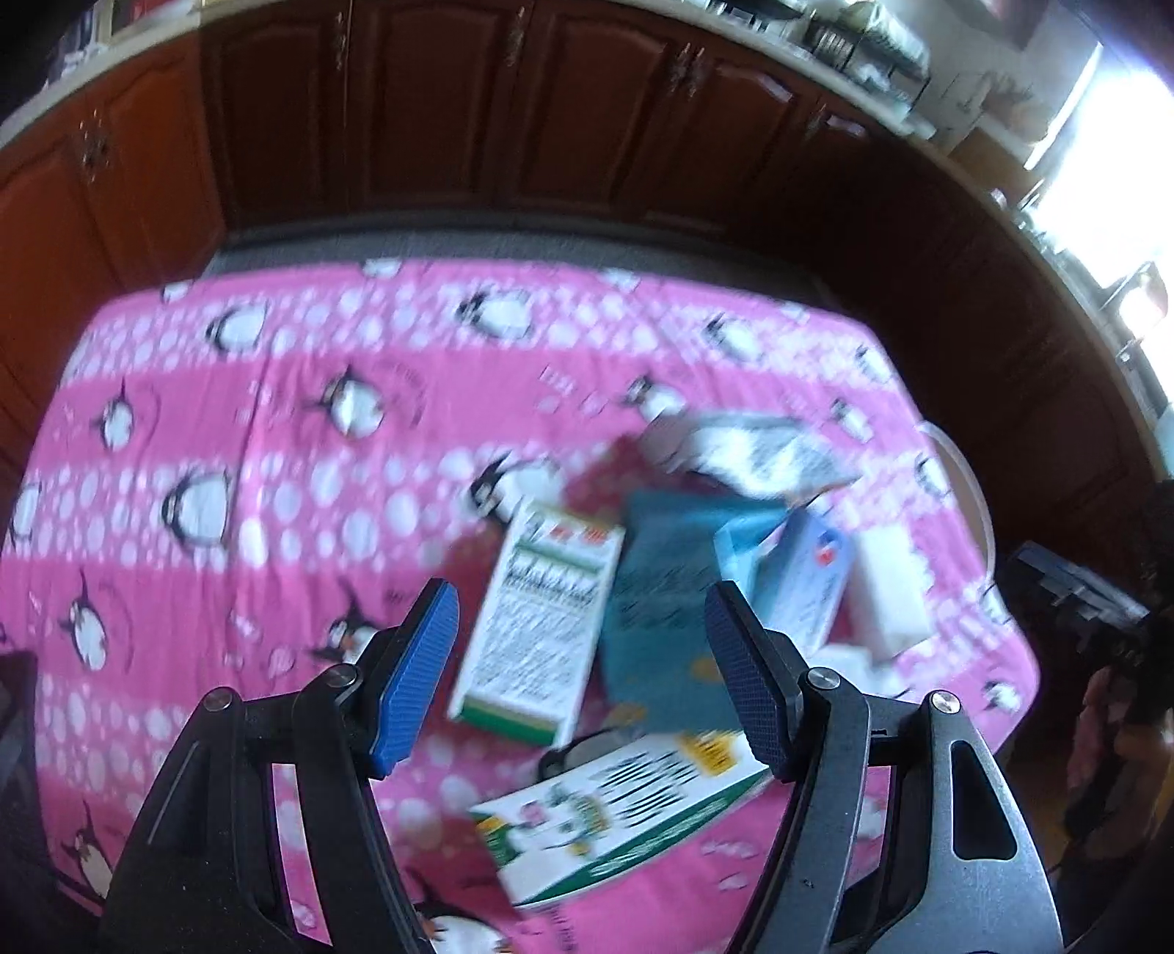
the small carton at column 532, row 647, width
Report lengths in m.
0.051 meters
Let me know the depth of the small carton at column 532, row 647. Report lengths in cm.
17.8 centimeters
